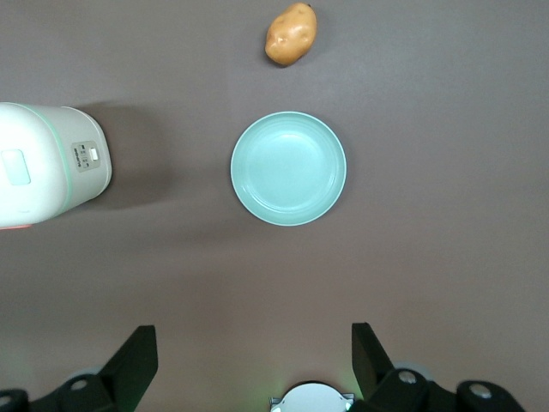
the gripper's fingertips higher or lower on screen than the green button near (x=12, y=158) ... Lower
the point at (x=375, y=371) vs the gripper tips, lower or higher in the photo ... Lower
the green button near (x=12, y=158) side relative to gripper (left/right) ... Left
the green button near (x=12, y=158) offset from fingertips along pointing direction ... 27 cm
